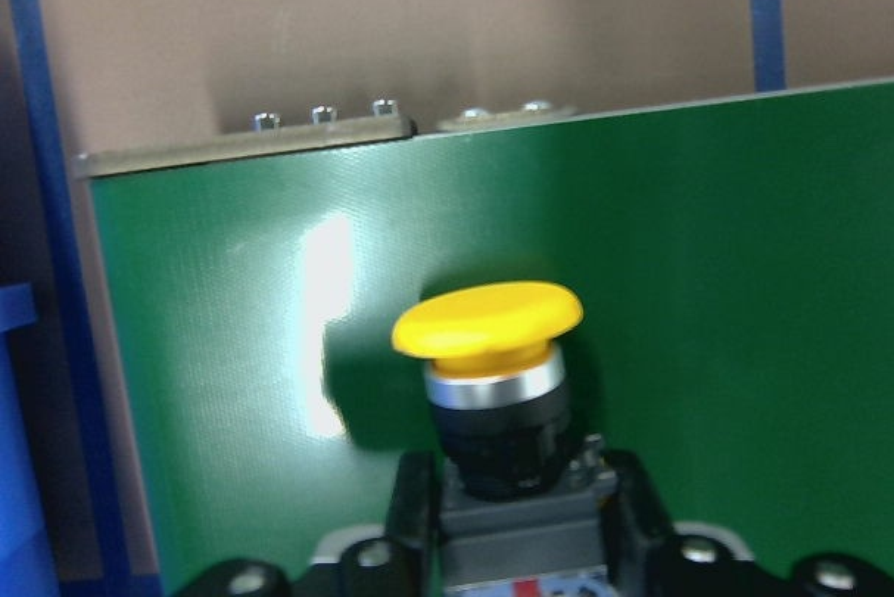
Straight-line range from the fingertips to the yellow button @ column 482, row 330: 0.047 m.
